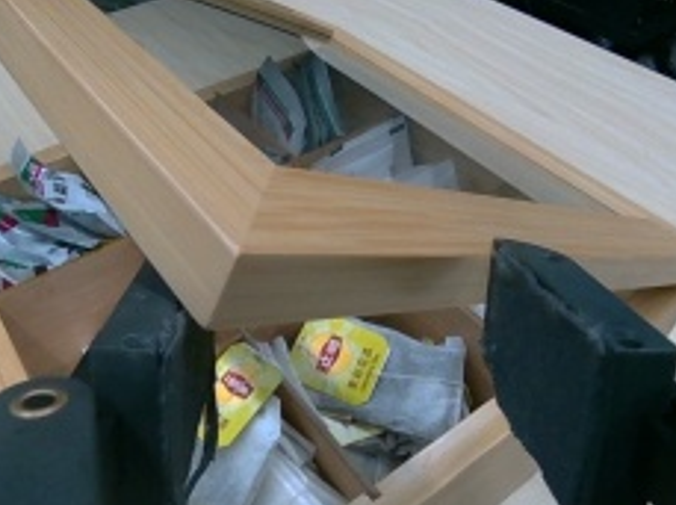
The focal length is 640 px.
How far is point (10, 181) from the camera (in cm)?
29.0
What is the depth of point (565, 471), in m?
0.07
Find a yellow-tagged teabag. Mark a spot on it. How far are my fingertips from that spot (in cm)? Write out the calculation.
Where the fingertips would meet: pixel (344, 281), depth: about 11.2 cm
Yellow-tagged teabag: pixel (340, 352), depth: about 23.0 cm
Ahead = object depth - fingertip depth = 23.0 - 11.2 = 11.8 cm
Right of the fingertips: about 0.8 cm
Down from the fingertips: about 3.2 cm
Total distance = sqrt(ahead^2 + right^2 + down^2) = sqrt(11.8^2 + 0.8^2 + 3.2^2) = 12.3 cm
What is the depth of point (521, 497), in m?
0.26
